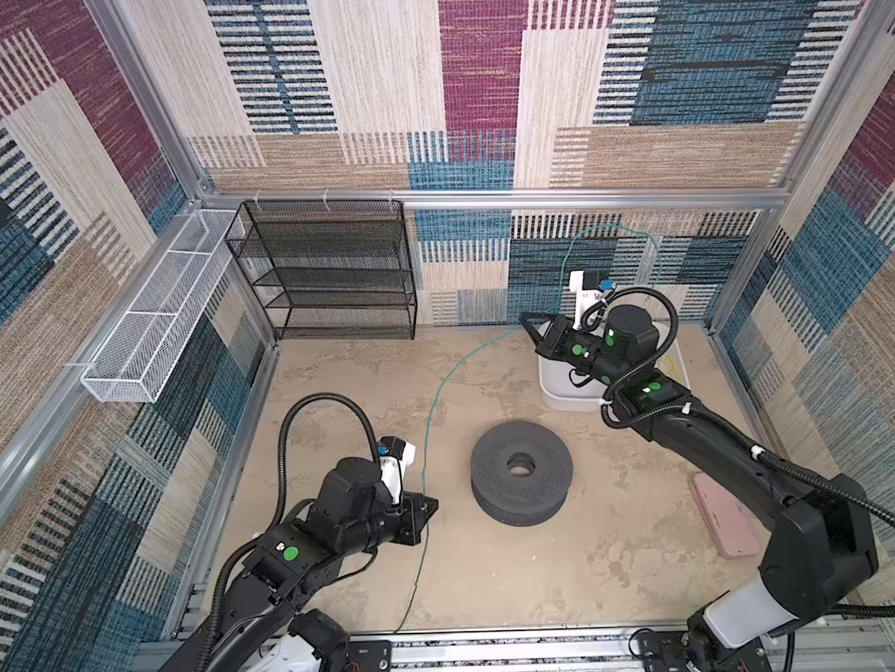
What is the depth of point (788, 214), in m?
1.000
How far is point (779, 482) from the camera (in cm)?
47.4
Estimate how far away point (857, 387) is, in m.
0.819
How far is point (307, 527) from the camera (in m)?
0.554
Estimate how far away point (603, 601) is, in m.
0.808
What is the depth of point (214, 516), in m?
0.965
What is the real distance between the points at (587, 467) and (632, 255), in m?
0.533
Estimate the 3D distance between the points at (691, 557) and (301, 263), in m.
1.050
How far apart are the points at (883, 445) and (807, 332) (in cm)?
26.9
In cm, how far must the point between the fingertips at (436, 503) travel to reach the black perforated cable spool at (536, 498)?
21.9
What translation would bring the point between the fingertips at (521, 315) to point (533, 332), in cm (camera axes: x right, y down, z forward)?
1.6, 3.1, -2.6
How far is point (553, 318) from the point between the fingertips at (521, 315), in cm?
7.0
